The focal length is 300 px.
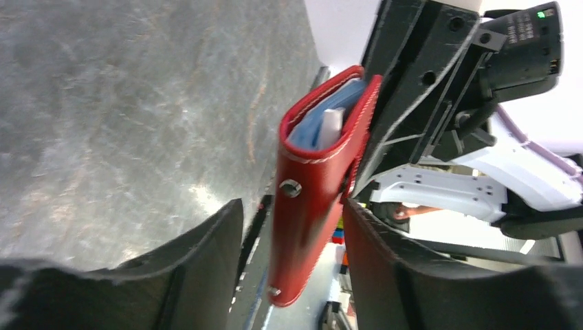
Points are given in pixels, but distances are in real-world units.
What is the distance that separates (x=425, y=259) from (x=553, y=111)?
27.55 inches

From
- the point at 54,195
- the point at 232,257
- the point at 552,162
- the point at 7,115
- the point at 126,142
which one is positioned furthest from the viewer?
the point at 552,162

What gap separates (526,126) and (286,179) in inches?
27.60

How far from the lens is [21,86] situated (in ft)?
0.585

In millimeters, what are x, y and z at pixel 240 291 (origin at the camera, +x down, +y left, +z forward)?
(174, 78, 412)

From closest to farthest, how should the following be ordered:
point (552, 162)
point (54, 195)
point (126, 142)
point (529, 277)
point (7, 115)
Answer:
point (529, 277) < point (7, 115) < point (54, 195) < point (126, 142) < point (552, 162)

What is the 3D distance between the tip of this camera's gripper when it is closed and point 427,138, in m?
0.115

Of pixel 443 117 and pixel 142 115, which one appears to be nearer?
pixel 443 117

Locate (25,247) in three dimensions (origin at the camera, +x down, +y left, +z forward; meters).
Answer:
(0.050, 0.169, 0.184)

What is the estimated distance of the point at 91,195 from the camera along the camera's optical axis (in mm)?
220

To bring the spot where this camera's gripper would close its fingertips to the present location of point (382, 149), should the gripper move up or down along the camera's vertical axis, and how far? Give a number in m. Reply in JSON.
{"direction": "up", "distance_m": 0.029}

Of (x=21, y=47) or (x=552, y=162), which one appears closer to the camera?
(x=21, y=47)

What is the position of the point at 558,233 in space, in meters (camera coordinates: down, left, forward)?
(0.090, -0.352, 0.396)

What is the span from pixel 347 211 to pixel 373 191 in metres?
0.353

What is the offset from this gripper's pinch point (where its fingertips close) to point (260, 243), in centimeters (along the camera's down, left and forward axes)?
(9.9, 5.3, 30.5)

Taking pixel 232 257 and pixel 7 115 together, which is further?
pixel 7 115

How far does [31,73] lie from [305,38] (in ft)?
1.584

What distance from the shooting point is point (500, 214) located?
0.426m

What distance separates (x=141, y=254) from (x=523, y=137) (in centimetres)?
42.2

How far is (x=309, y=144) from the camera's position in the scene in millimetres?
102

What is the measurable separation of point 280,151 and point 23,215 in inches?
7.33

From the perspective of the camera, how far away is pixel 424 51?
6.71 inches

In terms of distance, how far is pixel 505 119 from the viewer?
333mm

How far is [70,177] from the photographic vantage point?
0.205 metres

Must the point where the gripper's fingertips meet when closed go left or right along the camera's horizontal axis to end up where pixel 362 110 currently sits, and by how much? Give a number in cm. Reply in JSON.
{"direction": "right", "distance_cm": 2.8}

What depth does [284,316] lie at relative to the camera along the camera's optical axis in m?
0.549

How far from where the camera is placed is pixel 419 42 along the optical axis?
0.577ft
